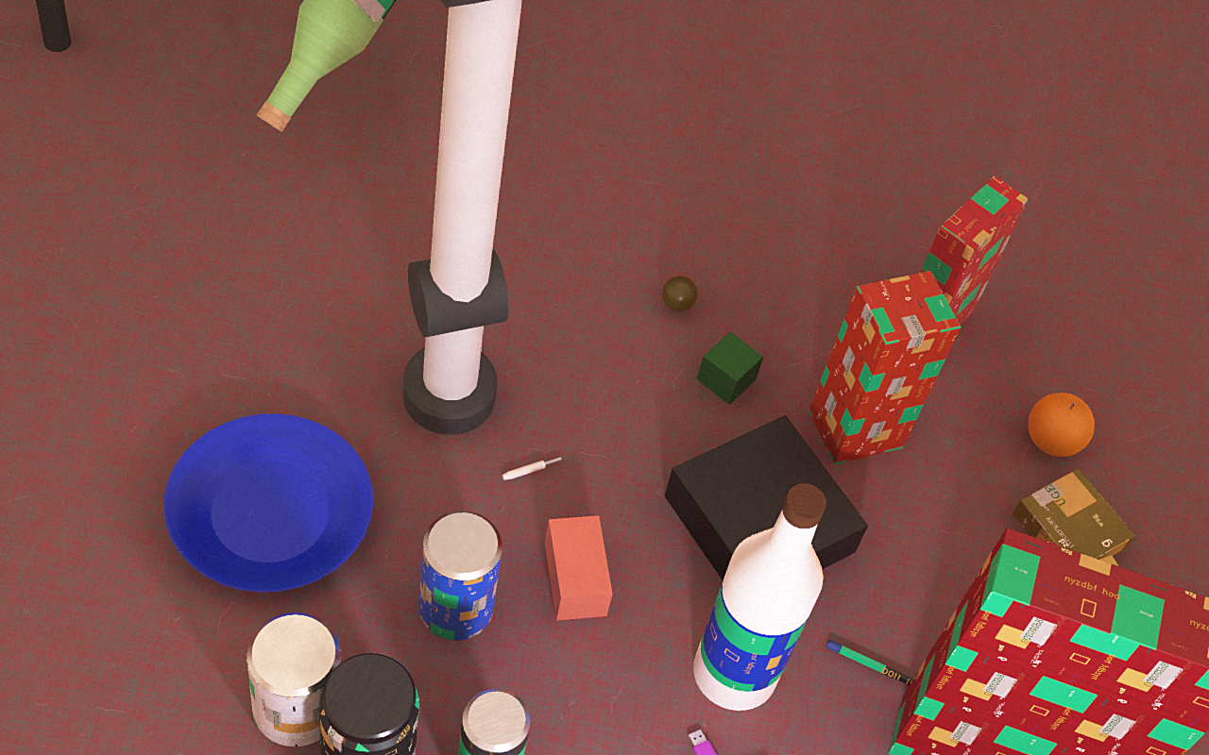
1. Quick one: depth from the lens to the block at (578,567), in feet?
The camera is 5 ft from the block at (578,567).
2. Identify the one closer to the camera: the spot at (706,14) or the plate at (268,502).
The plate at (268,502) is nearer.
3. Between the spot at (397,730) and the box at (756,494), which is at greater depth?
The box at (756,494), by depth.
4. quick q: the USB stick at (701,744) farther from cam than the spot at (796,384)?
no
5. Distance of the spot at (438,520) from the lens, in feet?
Close to 5 ft.
